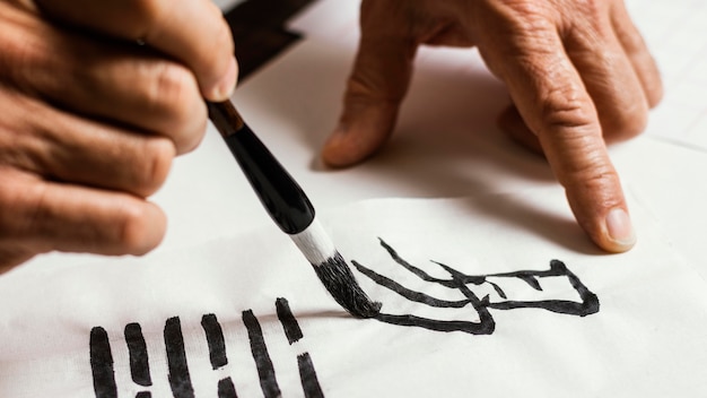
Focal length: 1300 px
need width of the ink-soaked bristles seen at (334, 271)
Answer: roughly 1 cm
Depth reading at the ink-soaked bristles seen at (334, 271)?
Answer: roughly 43 cm
